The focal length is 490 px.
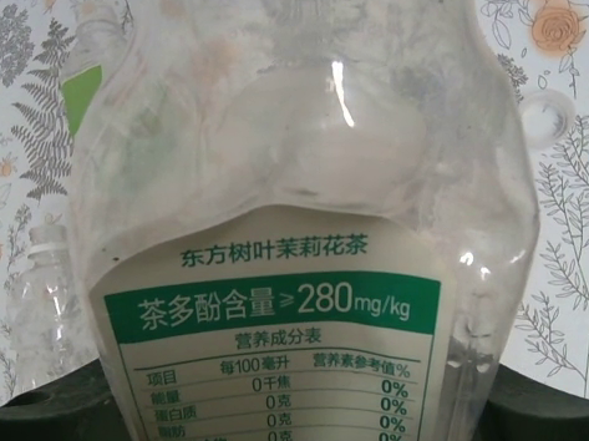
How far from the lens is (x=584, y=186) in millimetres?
288

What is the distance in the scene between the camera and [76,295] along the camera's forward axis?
0.393 metres

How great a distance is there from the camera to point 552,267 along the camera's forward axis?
28.8cm

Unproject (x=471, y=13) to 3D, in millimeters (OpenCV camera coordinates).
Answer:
(113, -132, 317)

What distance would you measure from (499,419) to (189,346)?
4.1 cm

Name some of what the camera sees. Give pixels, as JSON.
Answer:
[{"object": "clear bottle", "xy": [311, 196]}]

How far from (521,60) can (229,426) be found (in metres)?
0.312

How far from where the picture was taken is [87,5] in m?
0.422

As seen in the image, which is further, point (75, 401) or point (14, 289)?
point (14, 289)

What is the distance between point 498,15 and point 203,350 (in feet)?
1.068

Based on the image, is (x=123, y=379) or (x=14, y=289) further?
(x=14, y=289)

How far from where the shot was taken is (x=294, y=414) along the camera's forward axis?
64 mm

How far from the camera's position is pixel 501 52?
0.311 m

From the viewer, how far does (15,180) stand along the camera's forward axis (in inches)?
16.76

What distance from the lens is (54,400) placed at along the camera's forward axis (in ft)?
0.238

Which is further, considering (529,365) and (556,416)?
(529,365)

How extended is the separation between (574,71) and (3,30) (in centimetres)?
46.8

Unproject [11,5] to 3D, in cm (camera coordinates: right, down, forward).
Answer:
(-25.7, -19.5, 45.0)
